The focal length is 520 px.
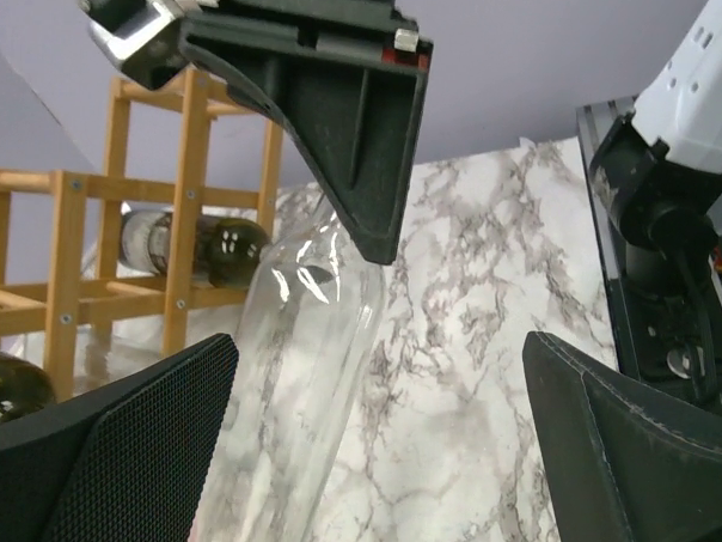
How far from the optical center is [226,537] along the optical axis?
409 mm

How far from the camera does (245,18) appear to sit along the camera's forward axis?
21.6 cm

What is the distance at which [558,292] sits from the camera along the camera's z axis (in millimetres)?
465

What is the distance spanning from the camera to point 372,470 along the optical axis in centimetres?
40.6

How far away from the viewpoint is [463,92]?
26.13 inches

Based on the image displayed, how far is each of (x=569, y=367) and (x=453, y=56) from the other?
23.62 inches

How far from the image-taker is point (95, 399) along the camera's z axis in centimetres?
9.8

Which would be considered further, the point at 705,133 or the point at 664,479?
the point at 705,133

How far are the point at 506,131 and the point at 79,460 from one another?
69.2 cm

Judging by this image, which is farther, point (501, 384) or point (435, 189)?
point (435, 189)

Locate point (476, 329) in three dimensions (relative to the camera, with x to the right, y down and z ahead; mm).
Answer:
(107, 54, 469)

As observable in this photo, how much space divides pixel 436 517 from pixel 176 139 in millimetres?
671

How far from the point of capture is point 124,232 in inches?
23.36

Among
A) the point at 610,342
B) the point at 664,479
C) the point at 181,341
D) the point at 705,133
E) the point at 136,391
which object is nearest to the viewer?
the point at 664,479

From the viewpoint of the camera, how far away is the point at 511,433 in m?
0.386

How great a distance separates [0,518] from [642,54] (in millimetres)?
706

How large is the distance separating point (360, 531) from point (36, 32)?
74.6 cm

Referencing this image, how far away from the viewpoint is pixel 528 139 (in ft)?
2.269

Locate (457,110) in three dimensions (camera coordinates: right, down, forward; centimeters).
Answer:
(12.9, -21.3, 68.3)

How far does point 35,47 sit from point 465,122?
0.591 meters

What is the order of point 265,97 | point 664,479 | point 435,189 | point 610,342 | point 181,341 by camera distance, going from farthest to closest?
point 435,189 → point 181,341 → point 610,342 → point 265,97 → point 664,479

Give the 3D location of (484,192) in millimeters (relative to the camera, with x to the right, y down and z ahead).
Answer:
(147, -93, 606)

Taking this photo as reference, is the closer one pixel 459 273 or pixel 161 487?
pixel 161 487
